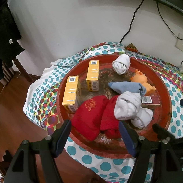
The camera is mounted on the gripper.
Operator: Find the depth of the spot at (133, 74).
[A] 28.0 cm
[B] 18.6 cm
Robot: [A]
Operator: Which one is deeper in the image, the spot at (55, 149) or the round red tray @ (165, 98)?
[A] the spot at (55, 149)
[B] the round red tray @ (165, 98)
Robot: [B]
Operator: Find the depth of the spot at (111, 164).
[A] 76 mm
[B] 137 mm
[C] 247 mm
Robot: [B]
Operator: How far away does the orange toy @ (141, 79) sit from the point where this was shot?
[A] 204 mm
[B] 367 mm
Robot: [A]
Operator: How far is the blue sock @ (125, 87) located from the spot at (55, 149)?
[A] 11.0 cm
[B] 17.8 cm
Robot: [B]
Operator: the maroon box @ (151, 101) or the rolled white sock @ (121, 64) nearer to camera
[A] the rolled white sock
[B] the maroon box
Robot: [B]
